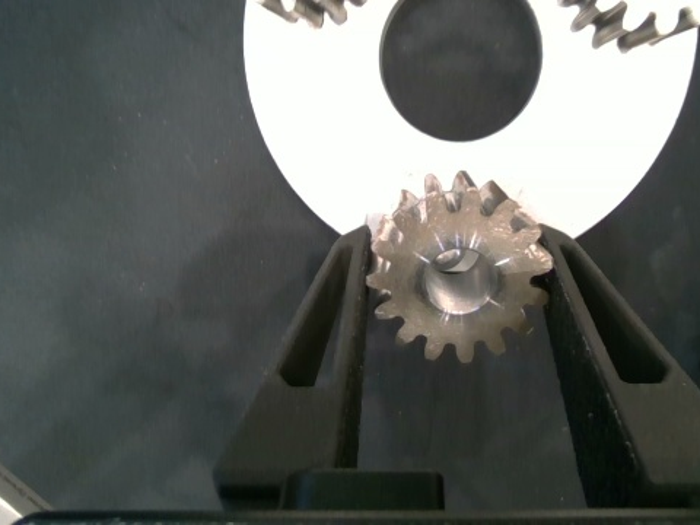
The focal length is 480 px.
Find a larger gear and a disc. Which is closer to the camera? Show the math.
Larger gear: at (461, 255), depth ≈ 10.6 cm
Disc: at (570, 155), depth ≈ 14.9 cm
Depths: 10.6 < 14.9
Closer to the camera: larger gear
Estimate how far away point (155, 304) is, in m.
0.19
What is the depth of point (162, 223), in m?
0.18
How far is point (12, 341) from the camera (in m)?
0.20
